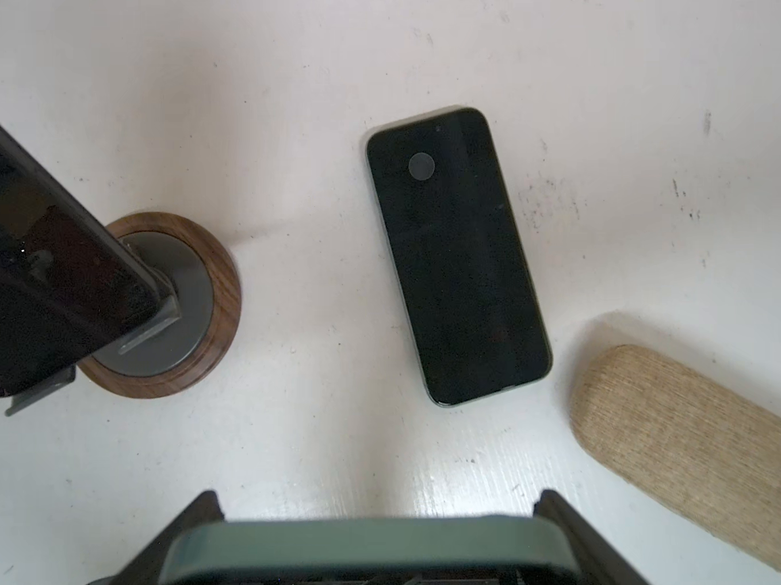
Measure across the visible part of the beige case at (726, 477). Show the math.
Real span ≈ 6.0 cm
Edge pixels: (699, 527), (766, 409)
Span in the image = sqrt((766 - 699)^2 + (527 - 409)^2) = 136 px
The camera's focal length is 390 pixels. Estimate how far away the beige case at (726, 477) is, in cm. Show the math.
Distance = focal length * real span / span in the image = 390 * 6.0 / 136 = 17.2 cm
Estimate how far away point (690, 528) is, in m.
0.206
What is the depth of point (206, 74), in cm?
22.4
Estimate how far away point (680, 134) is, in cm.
22.8
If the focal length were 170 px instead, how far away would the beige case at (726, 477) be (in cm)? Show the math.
Distance = focal length * real span / span in the image = 170 * 6.0 / 136 = 7.5 cm
